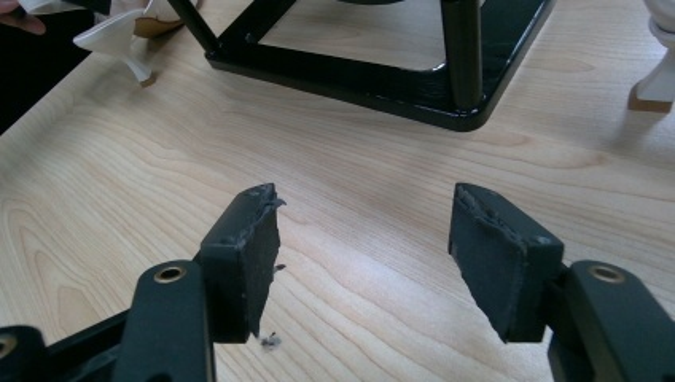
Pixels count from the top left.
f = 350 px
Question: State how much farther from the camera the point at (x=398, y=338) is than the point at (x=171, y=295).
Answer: 9.1 centimeters

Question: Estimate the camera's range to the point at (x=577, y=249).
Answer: 14.7 centimeters

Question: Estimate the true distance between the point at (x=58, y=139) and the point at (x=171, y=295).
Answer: 42.2 centimeters

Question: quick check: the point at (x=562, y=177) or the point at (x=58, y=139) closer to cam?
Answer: the point at (x=562, y=177)

